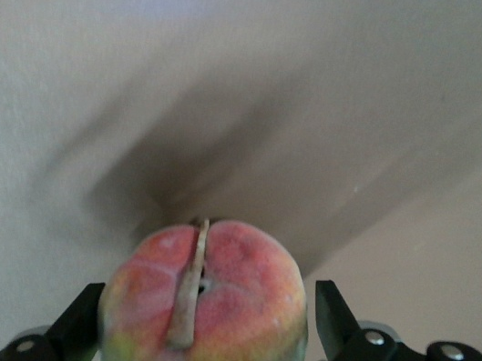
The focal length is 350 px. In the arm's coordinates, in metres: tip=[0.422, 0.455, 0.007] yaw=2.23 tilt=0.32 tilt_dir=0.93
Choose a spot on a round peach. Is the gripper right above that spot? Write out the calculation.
Round peach: pixel (203, 304)
Going straight down, the gripper lands at: (211, 267)
Error right in the picture ≈ -0.004 m
Error up in the picture ≈ 0.029 m, ignoring height (the point only appears below the landing spot because of the viewpoint)
Picture right, in the arm's axes = (cos(yaw), sin(yaw)) = (cos(2.23), sin(2.23)) = (-0.612, 0.790)
Picture up, in the arm's axes = (-sin(yaw), cos(yaw)) = (-0.790, -0.612)
Move = error right × picture right + error up × picture up = -0.004 × (-0.612, 0.790) + 0.029 × (-0.790, -0.612) = (-0.020, -0.021) m
Goal = tip + move = (0.422, 0.455) + (-0.020, -0.021) = (0.402, 0.434) m
Length of the move = √((-0.020)² + (-0.021)²) = 0.029 m
Lined up (within 0.02 m)? 0.029 ≥ 0.02, so no
